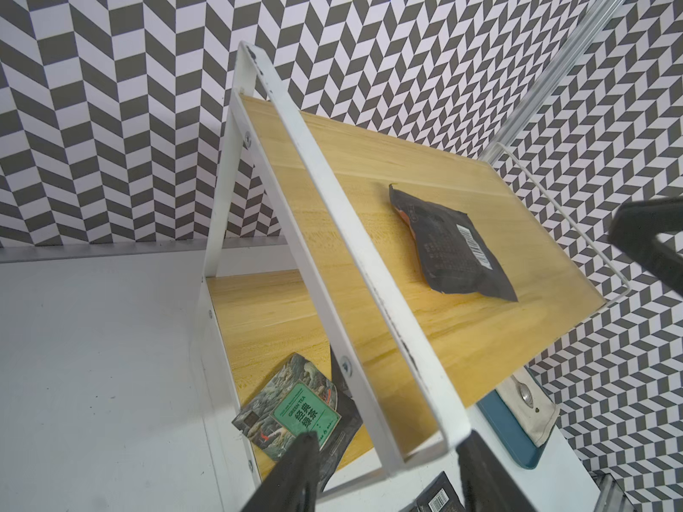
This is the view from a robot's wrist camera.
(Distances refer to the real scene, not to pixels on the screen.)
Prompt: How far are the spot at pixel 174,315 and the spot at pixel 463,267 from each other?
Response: around 39.4 centimetres

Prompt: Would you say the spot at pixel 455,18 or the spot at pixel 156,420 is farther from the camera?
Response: the spot at pixel 455,18

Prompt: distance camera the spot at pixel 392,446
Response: around 9.0 centimetres

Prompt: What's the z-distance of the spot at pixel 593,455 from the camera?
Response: around 59.7 centimetres

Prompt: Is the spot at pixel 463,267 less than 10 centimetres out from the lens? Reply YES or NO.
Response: NO

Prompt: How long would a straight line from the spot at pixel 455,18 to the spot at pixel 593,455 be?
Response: around 88.6 centimetres

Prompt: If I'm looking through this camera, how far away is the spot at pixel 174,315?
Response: around 41.3 centimetres

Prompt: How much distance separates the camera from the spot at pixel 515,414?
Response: around 54.2 centimetres

